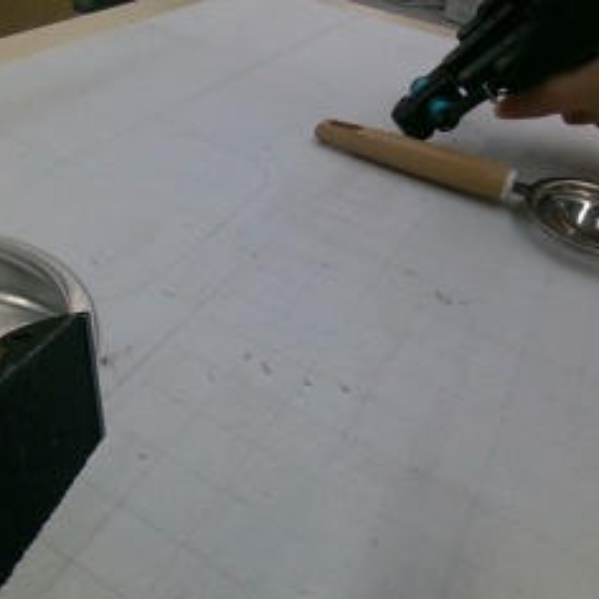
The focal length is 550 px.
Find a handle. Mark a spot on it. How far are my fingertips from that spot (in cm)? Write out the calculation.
Where the fingertips would meet: at (354, 341), depth ≈ 11.4 cm
Handle: at (475, 176), depth ≈ 32.2 cm
Forward = object depth - fingertip depth = 32.2 - 11.4 = 20.8 cm
Right of the fingertips ≈ 8.9 cm
Down from the fingertips ≈ -8.3 cm
Distance = √(forward² + right² + down²) = √(20.8² + 8.9² + (-8.3)²) = 24.1 cm
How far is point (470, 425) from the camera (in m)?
0.204
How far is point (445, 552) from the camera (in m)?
0.166
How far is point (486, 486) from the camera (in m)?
0.185
